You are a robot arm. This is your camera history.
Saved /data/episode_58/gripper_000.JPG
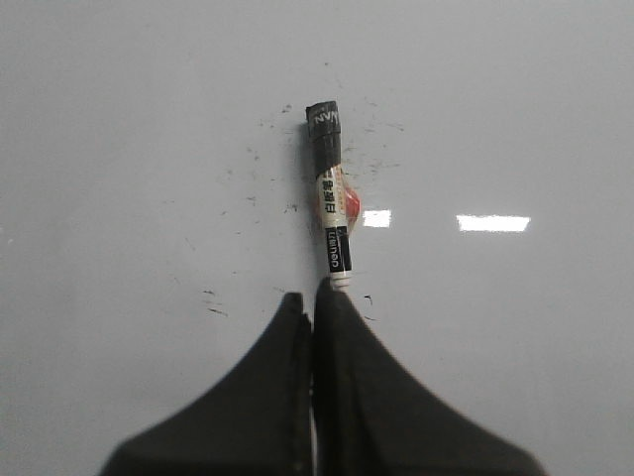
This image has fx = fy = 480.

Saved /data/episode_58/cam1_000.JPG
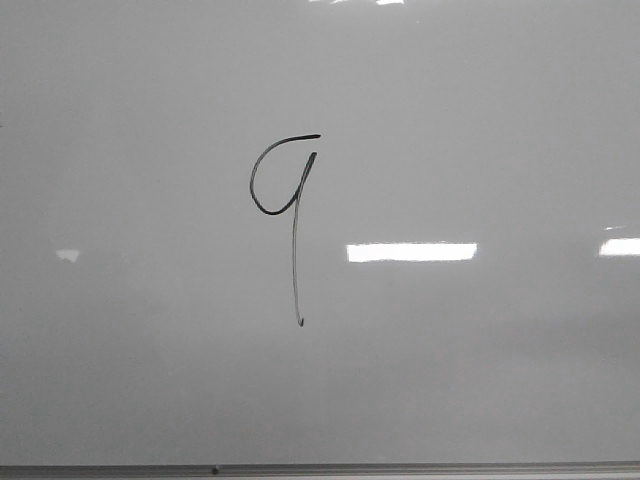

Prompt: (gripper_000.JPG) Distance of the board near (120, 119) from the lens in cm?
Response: 33.6

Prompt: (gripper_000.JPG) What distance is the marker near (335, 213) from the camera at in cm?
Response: 30.3

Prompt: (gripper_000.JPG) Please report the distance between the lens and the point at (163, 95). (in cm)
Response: 33.7

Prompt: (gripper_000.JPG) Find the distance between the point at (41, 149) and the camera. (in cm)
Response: 33.4

